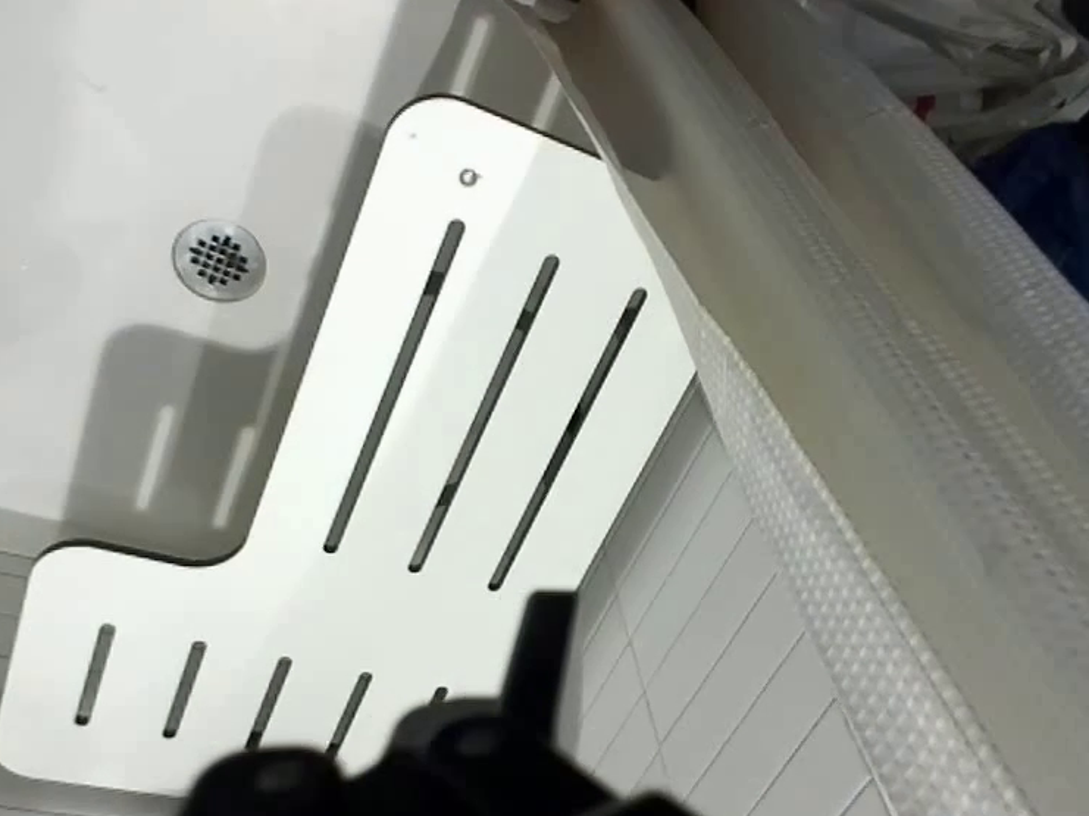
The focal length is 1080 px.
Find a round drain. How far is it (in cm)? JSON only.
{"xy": [221, 260], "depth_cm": 139.9}
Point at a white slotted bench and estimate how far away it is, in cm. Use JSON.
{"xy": [428, 431], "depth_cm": 104.9}
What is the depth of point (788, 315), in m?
0.565
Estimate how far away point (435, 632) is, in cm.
120.1
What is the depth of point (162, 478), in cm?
154.5
